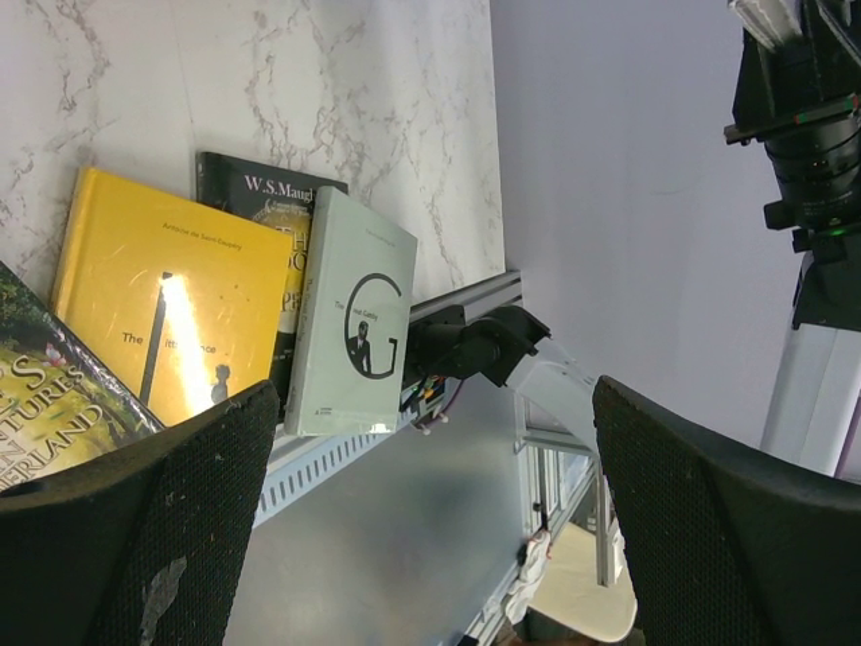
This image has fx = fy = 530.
### How far ahead of the fingertips is the black book near (273, 195), measured along the gripper's pointing direction?
Approx. 0.276 m.

### If you want to line up with the grey book near (354, 316), is it a left or a right move?
Left.

### Relative to where the hand is now, is the black book near (273, 195) left or right?
Left.

